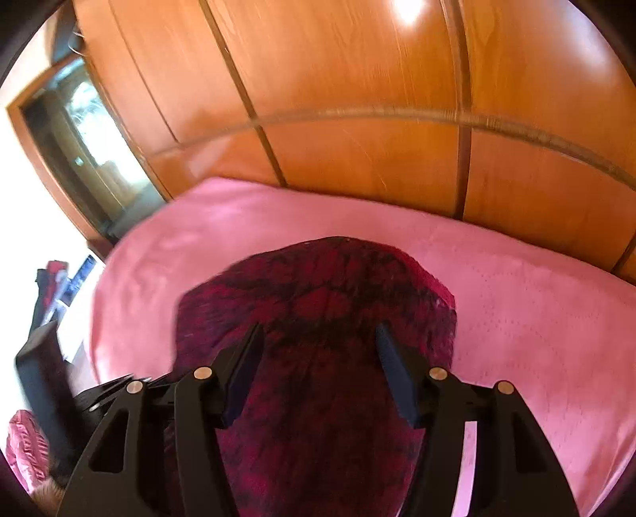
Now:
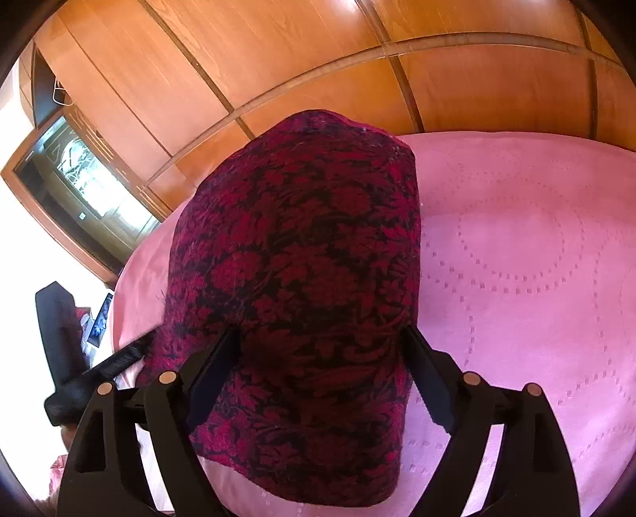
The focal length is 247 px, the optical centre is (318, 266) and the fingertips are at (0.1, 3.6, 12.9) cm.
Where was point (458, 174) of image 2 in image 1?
[487, 318]
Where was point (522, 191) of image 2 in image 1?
[535, 358]
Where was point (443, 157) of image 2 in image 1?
[479, 284]
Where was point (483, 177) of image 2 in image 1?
[508, 328]
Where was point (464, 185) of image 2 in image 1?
[488, 338]
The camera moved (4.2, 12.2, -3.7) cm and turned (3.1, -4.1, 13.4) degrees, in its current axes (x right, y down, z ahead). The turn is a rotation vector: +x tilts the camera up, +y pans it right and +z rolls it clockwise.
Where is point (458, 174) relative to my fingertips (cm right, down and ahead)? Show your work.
Match in image 1: (487, 318)
Lens distortion: too large to triangulate
Estimated depth ≈ 23.1 cm
Right of the camera ≈ 15.7 cm
Down from the camera ≈ -10.3 cm
Offset = (right, down, depth) − fingertips = (15.7, -10.3, 23.1) − (0.1, 3.6, 12.9) = (15.6, -13.9, 10.2) cm
If I closed now, would that point be between the fingertips? no
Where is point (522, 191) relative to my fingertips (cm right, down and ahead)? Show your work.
Match in image 1: (535, 358)
Lens distortion: too large to triangulate
Estimated depth ≈ 17.8 cm
Right of the camera ≈ 20.8 cm
Down from the camera ≈ -7.7 cm
Offset = (right, down, depth) − fingertips = (20.8, -7.7, 17.8) − (0.1, 3.6, 12.9) = (20.7, -11.3, 4.9) cm
If I closed now, would that point be between the fingertips? no
